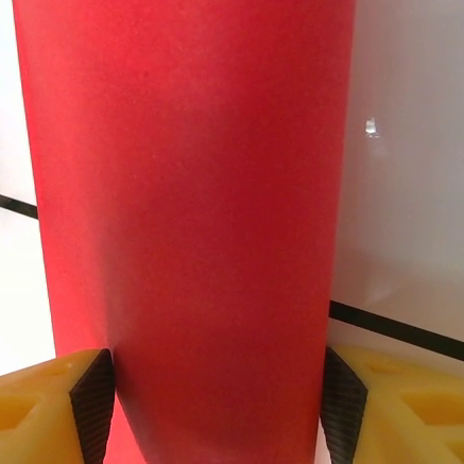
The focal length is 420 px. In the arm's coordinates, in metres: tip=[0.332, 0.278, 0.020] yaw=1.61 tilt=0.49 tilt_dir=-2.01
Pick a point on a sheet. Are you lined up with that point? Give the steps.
Sheet: at (188, 167)
Going straight down, the gripper lands at: (217, 368)
Error right in the picture ≈ 0.003 m
Error up in the picture ≈ 0.047 m
Picture right, in the arm's axes = (cos(yaw), sin(yaw)) = (cos(1.61), sin(1.61)) = (-0.039, 0.999)
Picture up, in the arm's axes = (-sin(yaw), cos(yaw)) = (-0.999, -0.039)
Move = error right · picture right + error up · picture up = 0.003 · (-0.039, 0.999) + 0.047 · (-0.999, -0.039) = (-0.047, 0.001) m
Target = tip + move = (0.332, 0.278) + (-0.047, 0.001) = (0.285, 0.279) m
Distance to move = √((-0.047)² + 0.001²) = 0.047 m
Lined up (within 0.02 m)? 0.047 ≥ 0.02, so no
